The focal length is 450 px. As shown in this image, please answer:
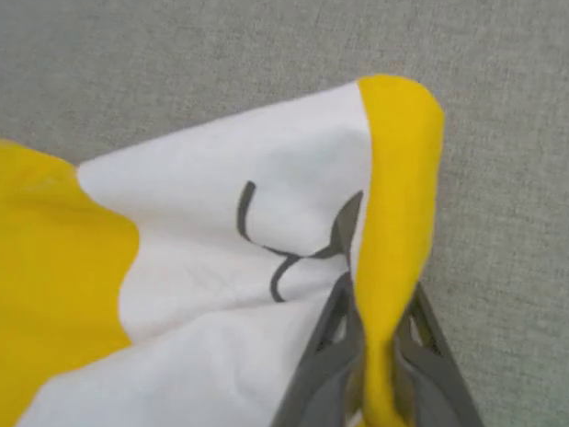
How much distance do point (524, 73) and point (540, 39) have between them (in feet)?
0.043

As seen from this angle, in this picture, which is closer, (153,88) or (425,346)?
(425,346)

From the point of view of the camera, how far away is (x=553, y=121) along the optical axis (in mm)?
118

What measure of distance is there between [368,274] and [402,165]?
0.071ft

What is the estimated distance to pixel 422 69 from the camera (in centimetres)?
13.9

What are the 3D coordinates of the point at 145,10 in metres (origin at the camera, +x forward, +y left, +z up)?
(0.193, 0.053, 0.079)

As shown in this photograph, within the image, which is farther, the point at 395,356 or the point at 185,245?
the point at 185,245

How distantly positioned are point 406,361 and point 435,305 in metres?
0.045

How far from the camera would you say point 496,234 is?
11.3 centimetres

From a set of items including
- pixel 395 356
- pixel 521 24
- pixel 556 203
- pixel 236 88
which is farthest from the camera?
pixel 236 88

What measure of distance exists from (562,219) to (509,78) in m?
0.046

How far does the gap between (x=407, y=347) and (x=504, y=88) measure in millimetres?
90

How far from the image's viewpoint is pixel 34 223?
0.144 meters

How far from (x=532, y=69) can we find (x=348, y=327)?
0.099m

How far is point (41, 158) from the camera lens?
0.170 metres

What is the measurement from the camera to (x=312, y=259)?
106 mm

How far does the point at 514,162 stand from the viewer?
11.8cm

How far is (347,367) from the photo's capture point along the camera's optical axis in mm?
71

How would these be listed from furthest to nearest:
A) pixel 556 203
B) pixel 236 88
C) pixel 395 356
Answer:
1. pixel 236 88
2. pixel 556 203
3. pixel 395 356

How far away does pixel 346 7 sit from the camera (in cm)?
15.8

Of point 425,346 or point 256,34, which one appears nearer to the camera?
point 425,346

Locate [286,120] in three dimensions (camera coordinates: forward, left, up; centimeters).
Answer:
(9.5, -0.1, 1.9)

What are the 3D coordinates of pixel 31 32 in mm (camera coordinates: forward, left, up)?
(215, 107, 77)
